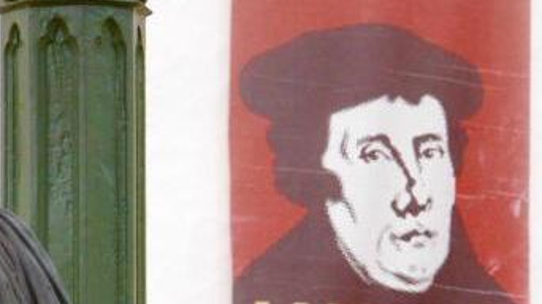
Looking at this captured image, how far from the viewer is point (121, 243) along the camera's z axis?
1463cm

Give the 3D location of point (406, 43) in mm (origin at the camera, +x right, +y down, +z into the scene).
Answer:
(615, -493, 21153)

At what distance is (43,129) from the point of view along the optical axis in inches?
574

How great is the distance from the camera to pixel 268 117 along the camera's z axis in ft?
68.3

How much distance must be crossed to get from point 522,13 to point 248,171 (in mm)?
1578

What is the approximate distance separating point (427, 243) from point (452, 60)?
0.85 metres

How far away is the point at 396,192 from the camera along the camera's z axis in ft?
69.4

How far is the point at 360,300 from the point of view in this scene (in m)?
20.9

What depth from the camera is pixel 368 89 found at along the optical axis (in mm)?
21057

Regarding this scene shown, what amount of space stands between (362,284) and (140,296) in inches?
244

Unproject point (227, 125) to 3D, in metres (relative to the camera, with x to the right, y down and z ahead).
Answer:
(-0.19, -0.12, 20.69)

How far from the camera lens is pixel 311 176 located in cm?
2090

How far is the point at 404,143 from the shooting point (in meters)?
21.1

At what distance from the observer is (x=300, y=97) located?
20911 mm

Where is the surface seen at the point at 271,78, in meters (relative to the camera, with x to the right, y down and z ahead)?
(0.00, -0.33, 20.85)

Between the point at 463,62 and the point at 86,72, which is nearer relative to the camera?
the point at 86,72

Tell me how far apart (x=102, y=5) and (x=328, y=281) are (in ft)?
20.9

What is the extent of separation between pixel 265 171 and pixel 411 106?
0.80m

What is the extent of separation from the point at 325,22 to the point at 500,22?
88 centimetres

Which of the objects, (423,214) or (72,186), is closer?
(72,186)

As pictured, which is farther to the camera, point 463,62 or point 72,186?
point 463,62
